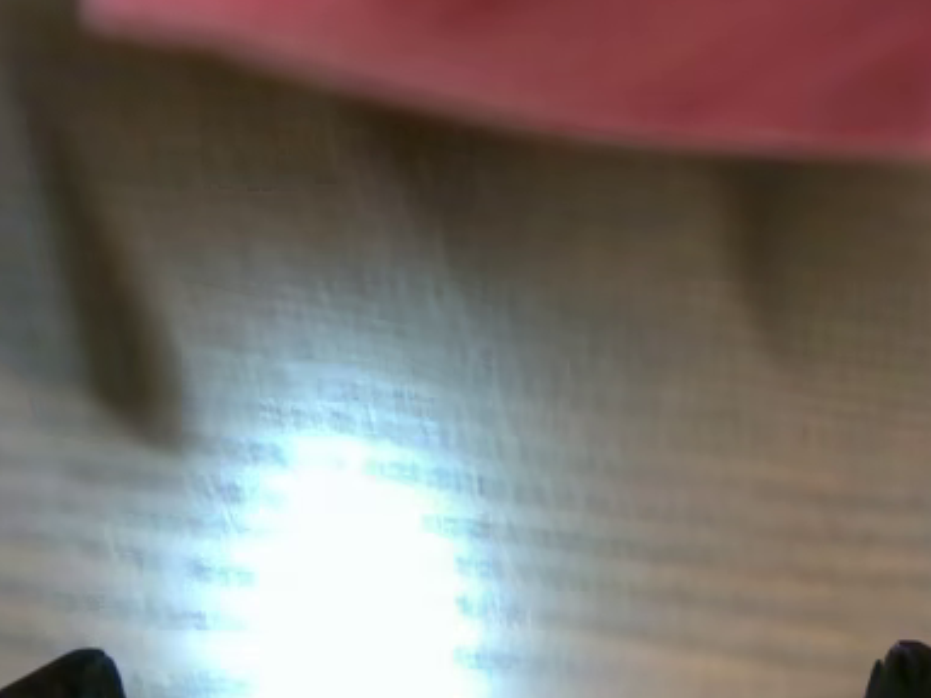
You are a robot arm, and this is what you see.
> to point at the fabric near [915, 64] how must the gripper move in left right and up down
right 6.4 centimetres / up 6.7 centimetres
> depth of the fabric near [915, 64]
11.9 centimetres
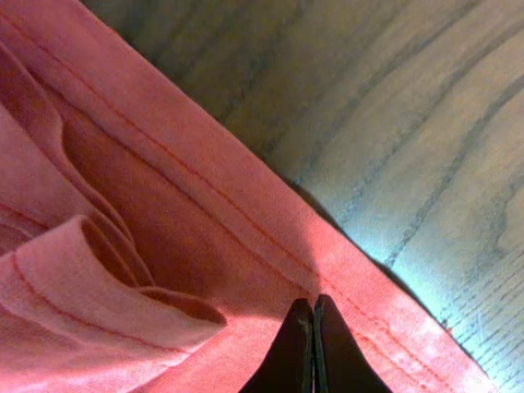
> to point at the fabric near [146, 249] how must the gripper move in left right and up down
left 4.1 centimetres / up 2.2 centimetres
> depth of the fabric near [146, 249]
8.9 centimetres
